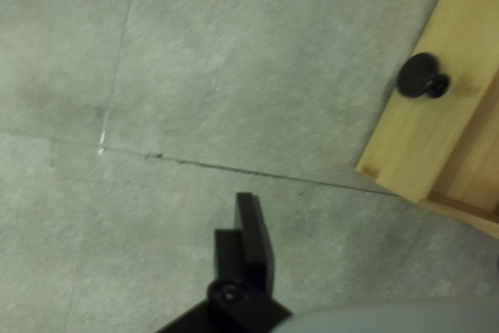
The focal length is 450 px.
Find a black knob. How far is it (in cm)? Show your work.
Pixel: (420, 81)
Edges: (423, 52), (423, 94)
Size in the image = 94 - 52 = 42 px
Real size: about 2.7 cm
Depth = focal length * real size / size in the image = 450 * 2.7 / 42 = 28.9 cm
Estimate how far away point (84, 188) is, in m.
0.298
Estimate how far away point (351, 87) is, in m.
0.338
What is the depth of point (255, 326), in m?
0.096
